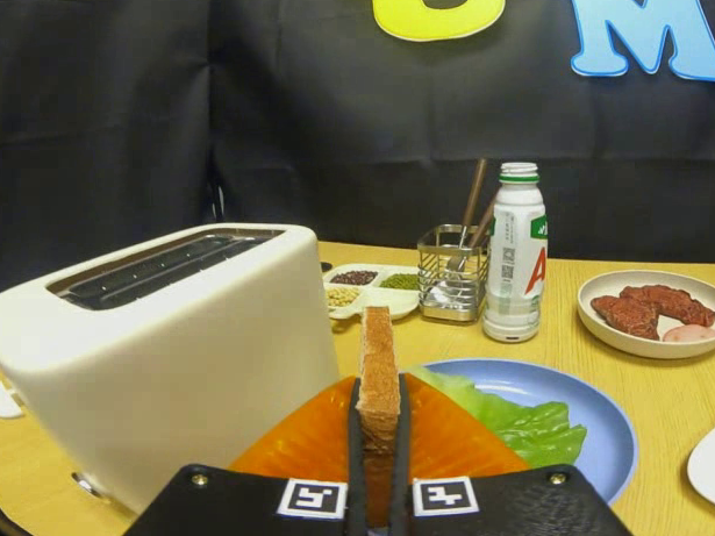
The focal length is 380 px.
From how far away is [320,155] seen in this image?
2.418 feet

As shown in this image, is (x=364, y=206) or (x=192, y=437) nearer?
(x=192, y=437)

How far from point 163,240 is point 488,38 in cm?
66.7

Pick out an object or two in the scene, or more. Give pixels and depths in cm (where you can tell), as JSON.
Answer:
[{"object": "pale bowl", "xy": [652, 309], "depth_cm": 32.8}, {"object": "white bottle", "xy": [515, 257], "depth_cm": 33.1}, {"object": "white toaster", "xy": [177, 349], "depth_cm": 14.0}, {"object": "blue plate", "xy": [602, 424], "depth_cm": 19.3}, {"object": "wire holder", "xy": [451, 273]}, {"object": "desk", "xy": [666, 506]}]

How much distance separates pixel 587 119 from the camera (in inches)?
20.61

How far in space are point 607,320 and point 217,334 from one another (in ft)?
1.271

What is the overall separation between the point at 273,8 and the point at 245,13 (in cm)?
8.3

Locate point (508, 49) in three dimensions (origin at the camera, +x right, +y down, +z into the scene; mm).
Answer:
(275, -453, 532)

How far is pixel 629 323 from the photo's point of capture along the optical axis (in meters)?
0.315

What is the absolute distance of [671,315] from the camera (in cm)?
31.6

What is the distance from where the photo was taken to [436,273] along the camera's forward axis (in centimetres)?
41.9

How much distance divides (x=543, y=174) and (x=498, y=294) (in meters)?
0.375

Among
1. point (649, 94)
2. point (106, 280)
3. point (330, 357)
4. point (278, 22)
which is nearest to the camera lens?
point (106, 280)

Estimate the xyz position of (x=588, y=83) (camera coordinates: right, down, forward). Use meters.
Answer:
(0.417, -0.370, 0.498)

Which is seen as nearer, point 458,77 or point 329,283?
point 329,283

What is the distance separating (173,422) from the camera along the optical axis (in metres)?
0.132

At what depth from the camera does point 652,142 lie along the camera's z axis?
0.482 m

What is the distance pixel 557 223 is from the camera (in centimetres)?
61.1
